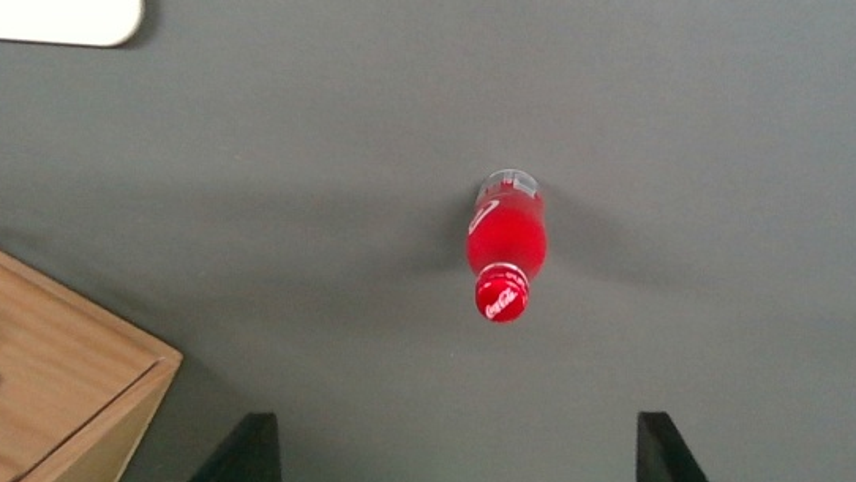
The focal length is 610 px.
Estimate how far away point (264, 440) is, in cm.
13.4
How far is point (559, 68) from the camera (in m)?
0.457
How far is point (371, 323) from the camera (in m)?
0.528
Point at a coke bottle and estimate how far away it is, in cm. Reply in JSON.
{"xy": [507, 242], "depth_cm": 35.0}
